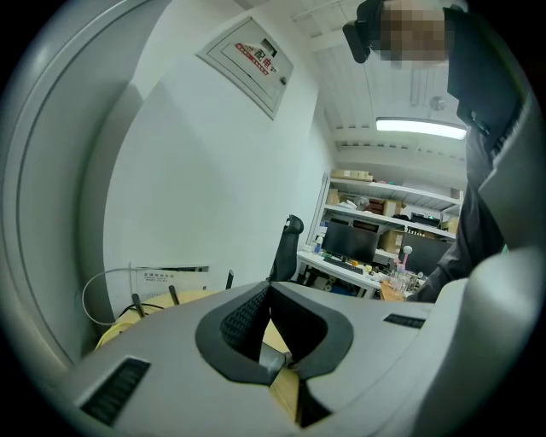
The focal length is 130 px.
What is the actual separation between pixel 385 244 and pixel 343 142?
208.6 cm

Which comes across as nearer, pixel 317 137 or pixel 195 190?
pixel 195 190

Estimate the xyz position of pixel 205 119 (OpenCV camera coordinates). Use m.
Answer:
(-0.241, -0.352, 0.372)

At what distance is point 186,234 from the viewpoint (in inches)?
16.74

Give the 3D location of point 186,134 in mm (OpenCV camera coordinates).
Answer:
(-286, -274, 344)

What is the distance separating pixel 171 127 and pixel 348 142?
9.592 ft

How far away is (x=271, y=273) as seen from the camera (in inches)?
38.70

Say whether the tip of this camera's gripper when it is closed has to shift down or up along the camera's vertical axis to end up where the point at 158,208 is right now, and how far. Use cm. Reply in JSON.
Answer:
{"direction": "up", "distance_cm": 7.6}

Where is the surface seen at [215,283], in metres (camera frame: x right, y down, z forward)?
(-0.275, 0.336, 0.560)

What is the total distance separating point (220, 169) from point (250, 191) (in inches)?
7.23

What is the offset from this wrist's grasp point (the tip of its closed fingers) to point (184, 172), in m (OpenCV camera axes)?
(-0.302, -0.199, 0.267)

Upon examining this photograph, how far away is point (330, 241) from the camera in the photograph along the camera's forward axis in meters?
1.49

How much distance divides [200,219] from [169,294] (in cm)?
31.4

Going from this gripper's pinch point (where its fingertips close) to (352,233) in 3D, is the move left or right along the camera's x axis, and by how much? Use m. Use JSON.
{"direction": "right", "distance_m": 0.948}

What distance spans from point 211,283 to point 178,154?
20.62 inches

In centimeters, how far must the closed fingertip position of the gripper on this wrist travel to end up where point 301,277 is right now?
174.5

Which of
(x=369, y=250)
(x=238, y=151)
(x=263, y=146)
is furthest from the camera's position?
(x=369, y=250)

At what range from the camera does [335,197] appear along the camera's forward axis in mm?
1799

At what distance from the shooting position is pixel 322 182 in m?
1.91

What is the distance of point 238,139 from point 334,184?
1.86 metres

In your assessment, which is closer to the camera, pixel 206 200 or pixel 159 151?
pixel 159 151

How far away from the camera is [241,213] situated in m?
0.60

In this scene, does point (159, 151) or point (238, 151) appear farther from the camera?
point (238, 151)

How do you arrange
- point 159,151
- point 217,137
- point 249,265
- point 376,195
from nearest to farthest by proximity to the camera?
point 159,151 < point 217,137 < point 249,265 < point 376,195

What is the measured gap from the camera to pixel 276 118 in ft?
2.06

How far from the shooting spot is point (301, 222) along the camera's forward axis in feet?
4.11

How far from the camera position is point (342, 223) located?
218.0cm
